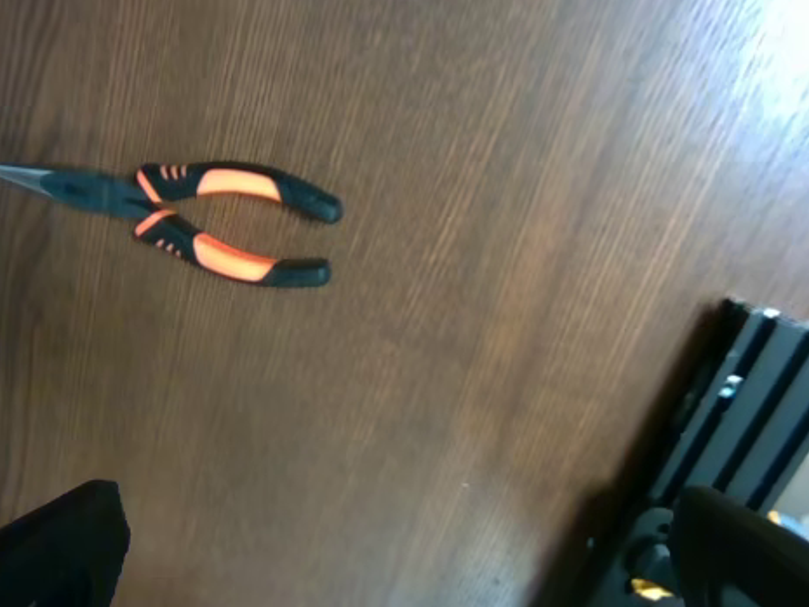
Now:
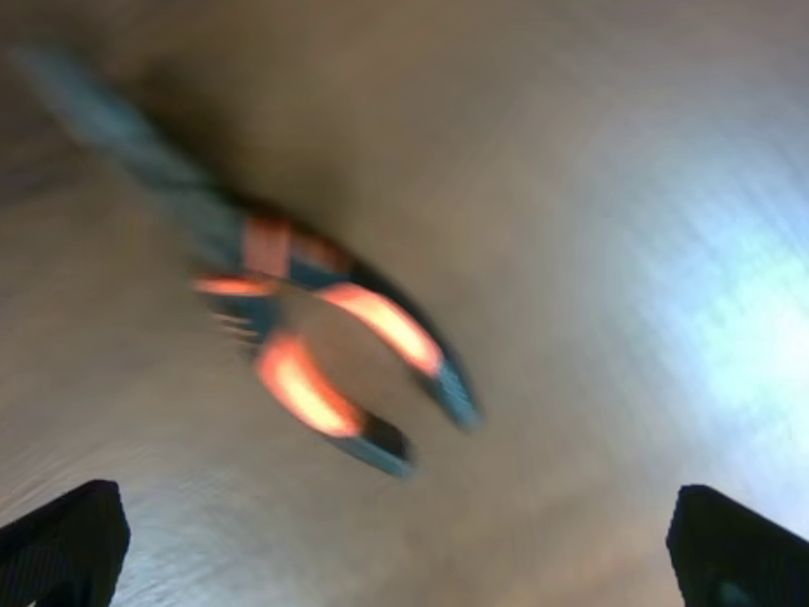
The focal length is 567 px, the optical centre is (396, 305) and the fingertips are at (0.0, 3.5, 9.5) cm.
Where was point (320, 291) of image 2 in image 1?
[197, 191]
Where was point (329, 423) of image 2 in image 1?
[259, 273]
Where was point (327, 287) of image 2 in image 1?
[197, 187]
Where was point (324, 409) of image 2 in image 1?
[251, 266]
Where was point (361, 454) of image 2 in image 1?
[290, 283]
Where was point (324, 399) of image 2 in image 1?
[246, 260]
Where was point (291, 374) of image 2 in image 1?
[215, 256]
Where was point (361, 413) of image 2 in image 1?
[275, 257]
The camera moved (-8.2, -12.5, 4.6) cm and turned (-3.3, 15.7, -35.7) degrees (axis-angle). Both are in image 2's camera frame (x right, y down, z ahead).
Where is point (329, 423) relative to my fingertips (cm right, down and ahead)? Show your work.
In image 1: (259, 273)
Lens distortion: small
Corrected for the turn = (259, 273) rotated by (3.3, -15.7, 35.7) degrees = (149, 104)
Shift in y = 104 - 423 = -319 px
Pixels from centre = 104 - 305 = -201 px
Depth = (focal length · move down - pixels from centre · move ahead) / shift = (567 · (-12.5) - (-201) · 4.6) / (-319) = (-7087.5 - (-924.6)) / (-319) = -6162.9 / (-319) = 19.3 cm
Right of the camera = (x - centre x) · depth / focal length = (329 - 396) · 19.3 / 567 = -2.3 cm
Down from the camera = (y - centre y) · depth / focal length = (423 - 305) · 19.3 / 567 = 4.0 cm
Offset = (right, down, depth) - fingertips = (-2.3, 4.0, 19.3) - (0.0, 3.5, 9.5) = (-2.3, 0.5, 9.8) cm
Is that point where the fingertips would close? no
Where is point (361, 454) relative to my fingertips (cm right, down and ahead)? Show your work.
In image 1: (290, 283)
Lens distortion: small
Corrected for the turn = (290, 283) rotated by (3.3, -15.7, 35.7) degrees = (173, 135)
Shift in y = 135 - 454 = -319 px
Pixels from centre = 135 - 305 = -170 px
Depth = (focal length · move down - pixels from centre · move ahead) / shift = (567 · (-12.5) - (-170) · 4.6) / (-319) = (-7087.5 - (-782)) / (-319) = -6305.5 / (-319) = 19.8 cm
Right of the camera = (x - centre x) · depth / focal length = (361 - 396) · 19.8 / 567 = -1.2 cm
Down from the camera = (y - centre y) · depth / focal length = (454 - 305) · 19.8 / 567 = 5.2 cm
Offset = (right, down, depth) - fingertips = (-1.2, 5.2, 19.8) - (0.0, 3.5, 9.5) = (-1.2, 1.7, 10.3) cm
Is that point where the fingertips would close? no
